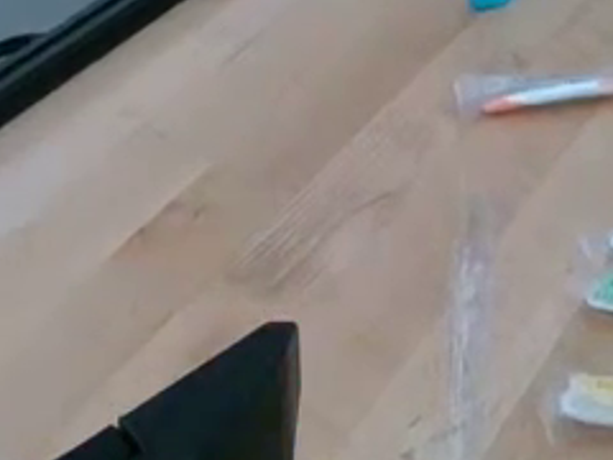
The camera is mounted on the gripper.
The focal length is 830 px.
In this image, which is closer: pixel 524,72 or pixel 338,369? pixel 338,369
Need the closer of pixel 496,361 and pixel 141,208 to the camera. pixel 496,361
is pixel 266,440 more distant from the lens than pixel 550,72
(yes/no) No
